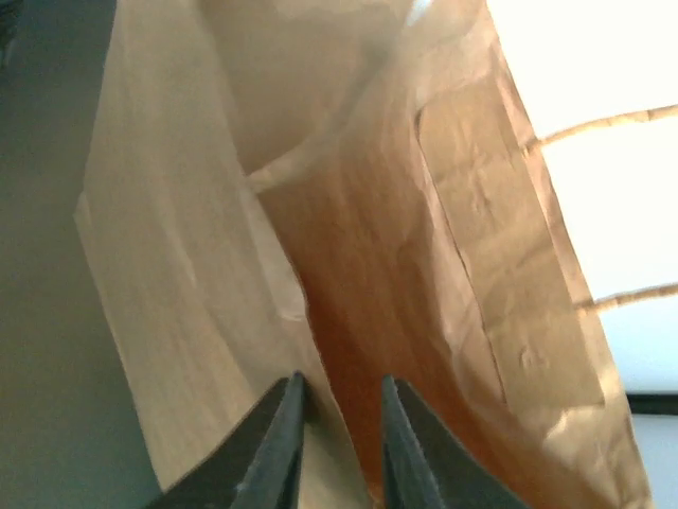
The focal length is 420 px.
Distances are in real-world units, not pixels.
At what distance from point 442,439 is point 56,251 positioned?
13.88 inches

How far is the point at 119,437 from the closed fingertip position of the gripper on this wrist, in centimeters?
30.0

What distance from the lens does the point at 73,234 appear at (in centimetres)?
33.2

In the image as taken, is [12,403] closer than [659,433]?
Yes

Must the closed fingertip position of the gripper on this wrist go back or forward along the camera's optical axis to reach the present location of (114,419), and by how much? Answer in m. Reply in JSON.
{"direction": "forward", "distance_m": 0.223}

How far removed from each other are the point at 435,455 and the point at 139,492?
13.54 inches

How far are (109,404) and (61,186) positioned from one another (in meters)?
0.18

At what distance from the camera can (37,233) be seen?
31.7 cm

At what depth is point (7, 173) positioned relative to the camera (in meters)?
0.31

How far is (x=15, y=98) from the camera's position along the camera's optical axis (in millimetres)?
330

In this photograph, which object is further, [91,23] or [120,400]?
[91,23]

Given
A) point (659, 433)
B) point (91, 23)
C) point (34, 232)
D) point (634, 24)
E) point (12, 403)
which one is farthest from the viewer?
point (659, 433)

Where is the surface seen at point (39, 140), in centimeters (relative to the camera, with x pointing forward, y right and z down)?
(33.3, -24.4, -9.4)

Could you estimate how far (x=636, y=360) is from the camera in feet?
2.18

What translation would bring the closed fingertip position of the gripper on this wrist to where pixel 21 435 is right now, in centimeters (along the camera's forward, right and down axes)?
(18.7, -22.0, 8.9)

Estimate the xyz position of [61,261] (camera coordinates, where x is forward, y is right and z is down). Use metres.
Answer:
(0.323, -0.218, 0.003)

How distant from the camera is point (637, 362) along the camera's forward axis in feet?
2.19

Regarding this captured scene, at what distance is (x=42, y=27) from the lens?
1.171 ft

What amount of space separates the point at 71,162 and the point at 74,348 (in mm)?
153

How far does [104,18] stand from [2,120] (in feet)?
0.48

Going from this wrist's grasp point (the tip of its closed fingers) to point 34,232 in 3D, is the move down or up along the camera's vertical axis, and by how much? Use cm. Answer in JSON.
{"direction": "up", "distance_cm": 5.2}

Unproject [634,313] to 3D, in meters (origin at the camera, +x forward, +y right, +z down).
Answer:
(0.602, 0.429, 0.082)

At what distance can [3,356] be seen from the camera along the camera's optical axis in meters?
0.29

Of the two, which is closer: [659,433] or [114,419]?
[114,419]

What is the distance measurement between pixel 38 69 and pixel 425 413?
427mm

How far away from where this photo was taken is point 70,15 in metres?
0.38

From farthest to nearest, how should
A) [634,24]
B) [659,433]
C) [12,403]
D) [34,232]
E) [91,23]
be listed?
[659,433]
[91,23]
[634,24]
[34,232]
[12,403]
